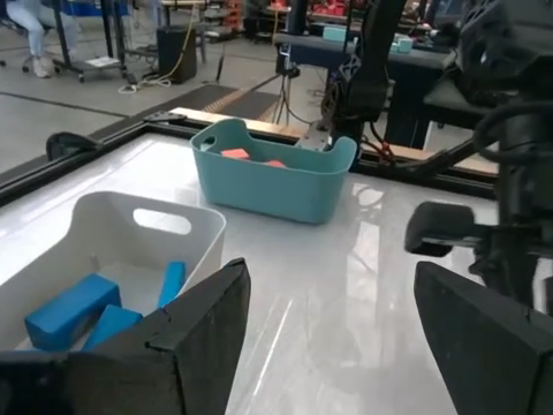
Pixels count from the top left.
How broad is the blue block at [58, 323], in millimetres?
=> 34
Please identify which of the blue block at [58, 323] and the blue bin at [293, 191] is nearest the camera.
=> blue block
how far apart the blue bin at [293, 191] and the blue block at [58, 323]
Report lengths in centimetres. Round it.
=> 27
